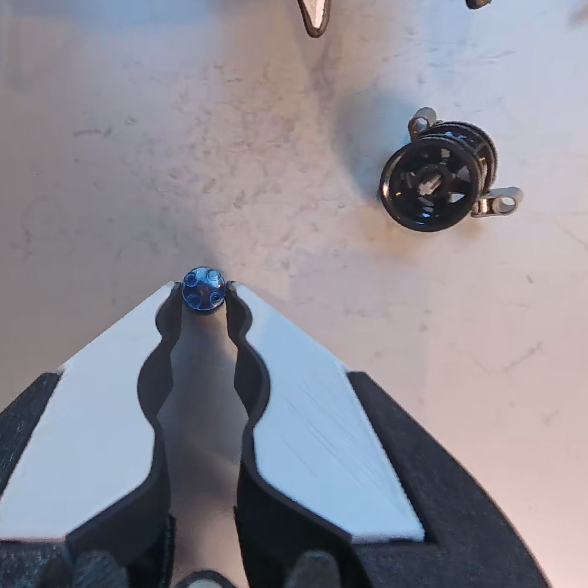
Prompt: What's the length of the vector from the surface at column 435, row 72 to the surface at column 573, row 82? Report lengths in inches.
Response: 2 inches

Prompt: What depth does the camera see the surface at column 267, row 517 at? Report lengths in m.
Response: Roughly 0.07 meters.

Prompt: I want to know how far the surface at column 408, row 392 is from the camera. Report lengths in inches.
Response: I'd say 6 inches.

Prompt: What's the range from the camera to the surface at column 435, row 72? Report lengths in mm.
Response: Roughly 188 millimeters from the viewpoint.

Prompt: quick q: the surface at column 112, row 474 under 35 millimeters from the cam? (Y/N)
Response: N.

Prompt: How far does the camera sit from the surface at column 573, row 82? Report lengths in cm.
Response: Around 19 centimeters.

